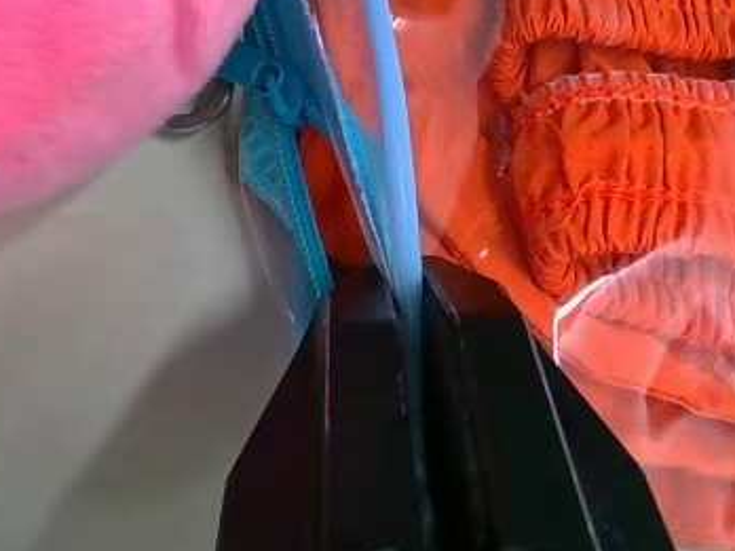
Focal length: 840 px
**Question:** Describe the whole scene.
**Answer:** Black gripper fingers reach up from the bottom and hold the blue edge of a clear plastic pouch. Gathered orange fabric shows through the plastic on the right, and something pink and fuzzy sits at the top left. The surface on the left is plain and greyish.

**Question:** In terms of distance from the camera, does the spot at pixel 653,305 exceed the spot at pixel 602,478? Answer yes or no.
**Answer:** Yes.

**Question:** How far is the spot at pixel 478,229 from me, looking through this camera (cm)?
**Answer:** It's roughly 10.8 cm from the lens.

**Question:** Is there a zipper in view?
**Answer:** Yes, there is a zipper near the top of the photo.

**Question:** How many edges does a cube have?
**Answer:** A cube has 12 edges.

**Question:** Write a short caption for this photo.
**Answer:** Black gripper closing on a blue-trimmed clear pouch

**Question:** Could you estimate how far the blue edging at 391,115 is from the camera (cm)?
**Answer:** About 9.4 cm from the camera.

